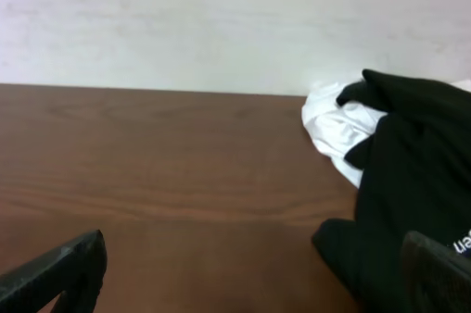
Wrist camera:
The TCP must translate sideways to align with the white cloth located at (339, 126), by 13 cm to the right.
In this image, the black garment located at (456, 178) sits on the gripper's right.
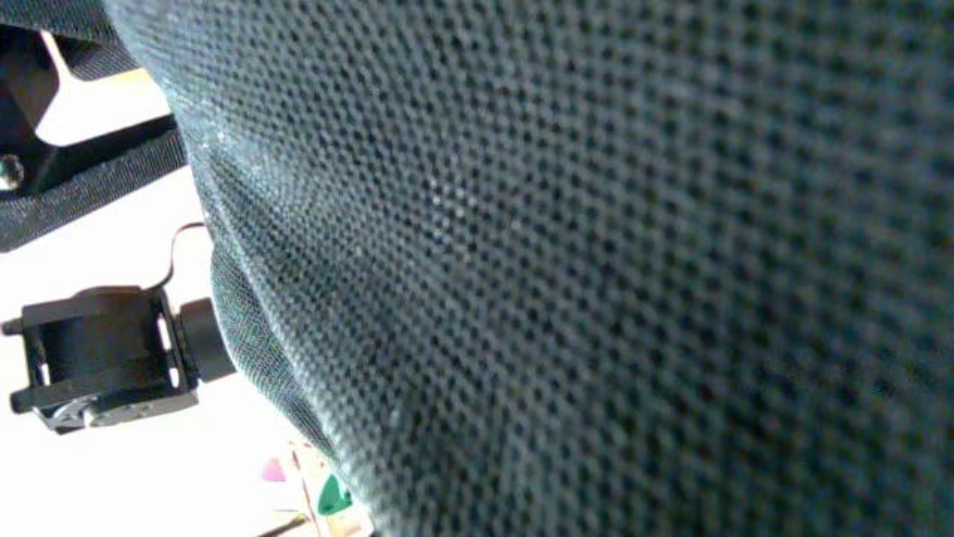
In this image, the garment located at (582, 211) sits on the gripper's right.
